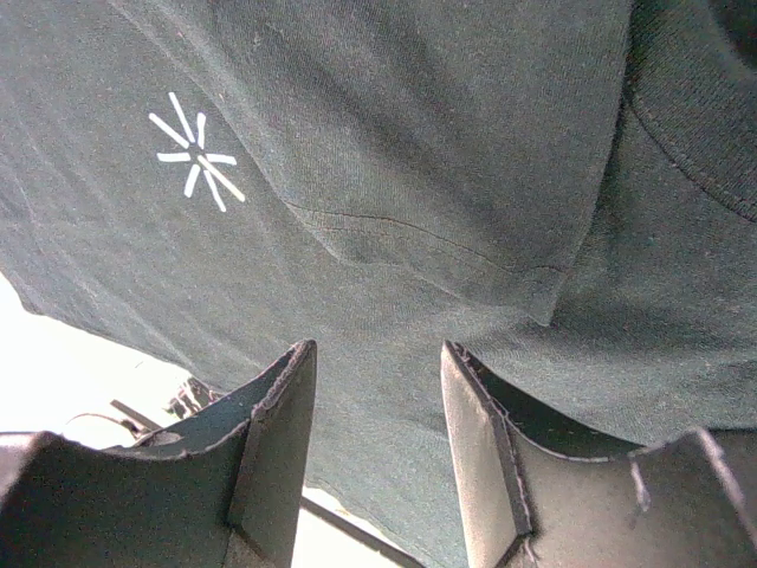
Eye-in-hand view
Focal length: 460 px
If the camera rolled a full turn around its lens axis, which side of the image would the starburst at [195, 160] be on, right or left?
left
Poking the starburst at [195, 160] so it moves toward the image's vertical centre line: left or right side?
left
